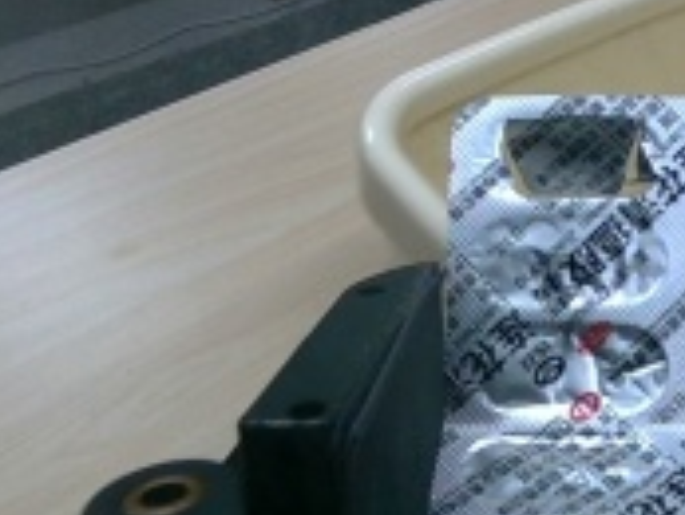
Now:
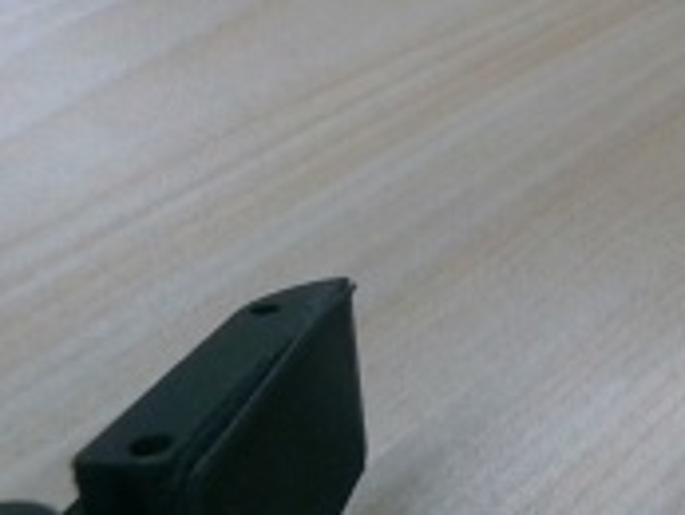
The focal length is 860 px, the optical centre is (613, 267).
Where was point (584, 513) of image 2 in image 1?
out of view
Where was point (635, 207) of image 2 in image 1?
out of view
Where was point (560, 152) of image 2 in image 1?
out of view
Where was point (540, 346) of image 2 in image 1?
out of view
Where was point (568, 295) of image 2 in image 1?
out of view
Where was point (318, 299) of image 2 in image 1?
on the gripper
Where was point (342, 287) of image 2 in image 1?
on the gripper
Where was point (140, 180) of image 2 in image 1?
out of view
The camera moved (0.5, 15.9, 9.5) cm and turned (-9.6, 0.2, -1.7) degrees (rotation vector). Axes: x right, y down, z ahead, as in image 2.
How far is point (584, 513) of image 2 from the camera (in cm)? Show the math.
In image 1: out of view, so can't triangulate
Estimated depth ≈ 11.2 cm
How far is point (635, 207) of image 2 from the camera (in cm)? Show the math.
In image 1: out of view, so can't triangulate
Estimated depth ≈ 14.1 cm
